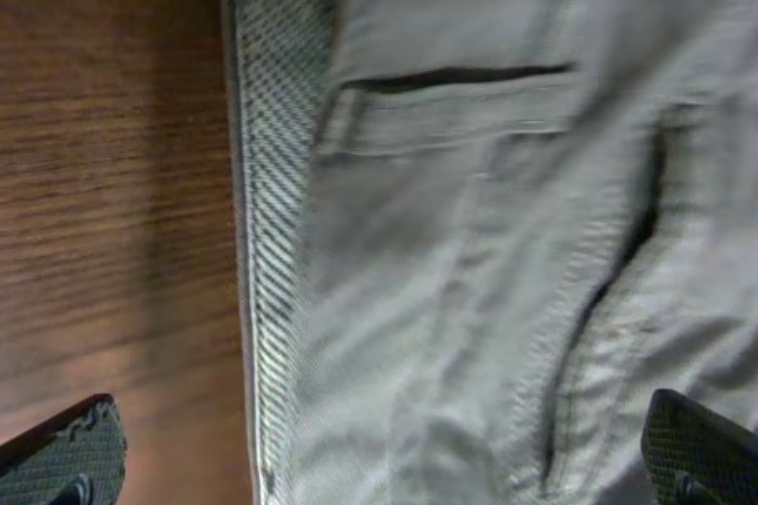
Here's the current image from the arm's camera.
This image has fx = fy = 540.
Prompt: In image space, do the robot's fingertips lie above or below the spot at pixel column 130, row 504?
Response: above

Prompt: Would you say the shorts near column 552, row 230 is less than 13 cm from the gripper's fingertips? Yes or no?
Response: yes

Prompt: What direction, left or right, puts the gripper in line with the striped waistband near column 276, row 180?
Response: left

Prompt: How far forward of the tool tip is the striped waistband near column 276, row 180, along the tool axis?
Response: 0.031 m

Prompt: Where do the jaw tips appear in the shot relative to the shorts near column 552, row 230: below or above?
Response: below

